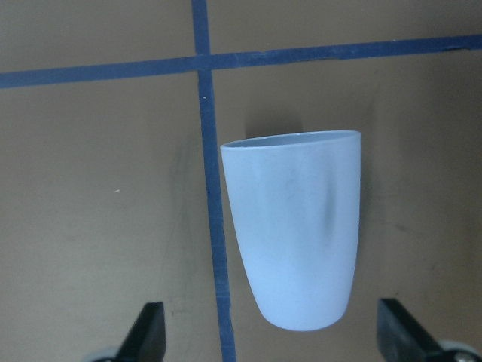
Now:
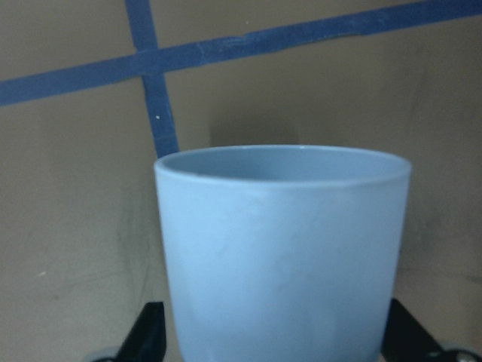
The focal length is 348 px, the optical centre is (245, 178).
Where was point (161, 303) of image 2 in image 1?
on the gripper
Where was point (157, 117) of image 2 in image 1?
[204, 97]
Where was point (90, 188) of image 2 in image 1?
[156, 138]
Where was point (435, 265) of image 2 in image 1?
[375, 215]
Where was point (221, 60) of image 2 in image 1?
[248, 66]
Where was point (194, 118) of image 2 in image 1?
[227, 100]
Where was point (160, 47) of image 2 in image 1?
[211, 53]
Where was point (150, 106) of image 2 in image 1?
[200, 90]
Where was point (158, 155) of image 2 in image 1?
[202, 122]
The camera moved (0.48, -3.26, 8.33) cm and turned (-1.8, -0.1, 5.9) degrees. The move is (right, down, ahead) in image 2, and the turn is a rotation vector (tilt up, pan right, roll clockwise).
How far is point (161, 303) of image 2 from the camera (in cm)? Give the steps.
In image 1: it moves with the camera, so can't triangulate
Depth by eye ≈ 14.2 cm
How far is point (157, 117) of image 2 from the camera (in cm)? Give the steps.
In image 1: (204, 97)
Lens distortion: small
Corrected for the turn = (204, 97) rotated by (1.8, 0.1, -5.9) degrees = (196, 90)
Parallax in x = 196 − 157 = 39 px
Pixels from centre = 196 − 245 = -49 px
Depth = (focal length × move right − pixels from centre × move ahead) / parallax = (348 × 0.48 − (-49) × 8.33) / 39 = (167.04 − (-408.17)) / 39 = 575.21 / 39 = 14.7 cm
